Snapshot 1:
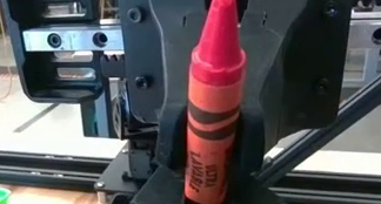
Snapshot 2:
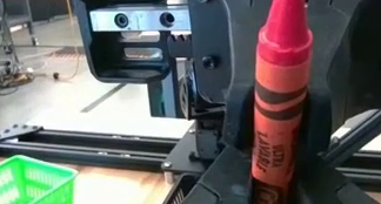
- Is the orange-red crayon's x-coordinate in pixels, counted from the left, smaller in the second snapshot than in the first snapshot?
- No.
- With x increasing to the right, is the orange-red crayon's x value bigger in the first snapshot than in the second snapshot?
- No.
